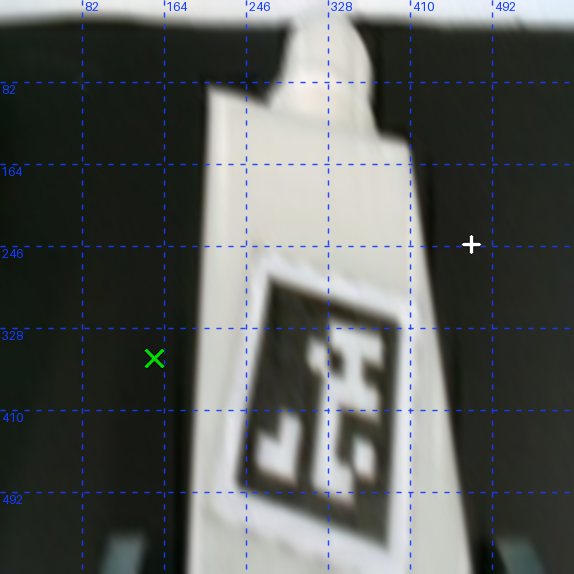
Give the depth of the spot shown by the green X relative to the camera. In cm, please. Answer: 11.4 cm
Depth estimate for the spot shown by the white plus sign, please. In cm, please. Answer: 12.3 cm
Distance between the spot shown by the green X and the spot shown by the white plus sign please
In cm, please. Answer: 7.6 cm
